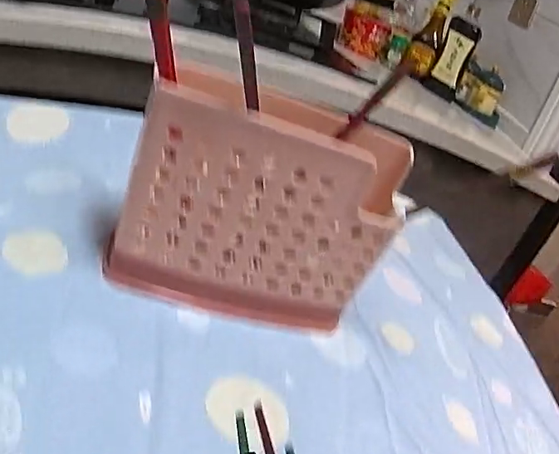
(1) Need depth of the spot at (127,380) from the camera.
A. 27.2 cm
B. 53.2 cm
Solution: A.
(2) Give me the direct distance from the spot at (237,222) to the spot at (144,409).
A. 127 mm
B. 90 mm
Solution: A.
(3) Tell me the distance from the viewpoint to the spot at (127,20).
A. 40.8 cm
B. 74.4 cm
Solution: B.
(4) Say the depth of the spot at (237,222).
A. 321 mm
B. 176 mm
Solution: A.
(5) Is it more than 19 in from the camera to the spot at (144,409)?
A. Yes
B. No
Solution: B.
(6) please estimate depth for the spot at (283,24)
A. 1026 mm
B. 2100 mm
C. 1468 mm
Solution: A.
